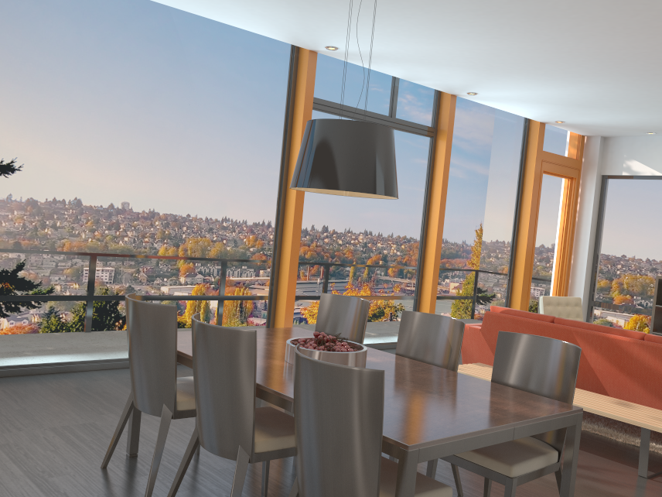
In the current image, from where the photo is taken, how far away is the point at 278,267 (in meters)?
7.09

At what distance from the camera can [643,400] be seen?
16.4 feet

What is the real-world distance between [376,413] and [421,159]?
6354mm

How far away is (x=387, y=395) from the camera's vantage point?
9.85ft

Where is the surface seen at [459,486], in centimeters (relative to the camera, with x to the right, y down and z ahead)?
(72, 132, 377)

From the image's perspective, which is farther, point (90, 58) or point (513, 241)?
point (513, 241)

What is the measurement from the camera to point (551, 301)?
8015mm

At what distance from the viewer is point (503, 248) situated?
9646 millimetres

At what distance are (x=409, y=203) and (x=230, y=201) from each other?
2.52 metres

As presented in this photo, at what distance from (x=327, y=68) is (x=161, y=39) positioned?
1899 millimetres

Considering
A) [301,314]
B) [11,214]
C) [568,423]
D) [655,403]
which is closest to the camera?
[568,423]

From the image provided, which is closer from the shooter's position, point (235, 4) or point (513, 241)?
point (235, 4)

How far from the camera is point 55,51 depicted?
18.2 ft

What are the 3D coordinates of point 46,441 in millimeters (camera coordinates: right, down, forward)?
(-1679, 1141, 4108)

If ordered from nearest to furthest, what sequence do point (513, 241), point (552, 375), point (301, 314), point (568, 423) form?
point (568, 423), point (552, 375), point (301, 314), point (513, 241)

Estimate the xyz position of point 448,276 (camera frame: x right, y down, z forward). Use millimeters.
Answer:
(1532, 369, 8909)

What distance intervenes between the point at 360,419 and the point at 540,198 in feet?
26.6

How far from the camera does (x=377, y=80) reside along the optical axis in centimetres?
779

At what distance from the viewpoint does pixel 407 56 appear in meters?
6.73

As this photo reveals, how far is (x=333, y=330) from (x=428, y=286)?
4.02m

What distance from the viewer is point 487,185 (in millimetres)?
9274

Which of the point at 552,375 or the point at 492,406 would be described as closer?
the point at 492,406

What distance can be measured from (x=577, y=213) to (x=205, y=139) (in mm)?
6505
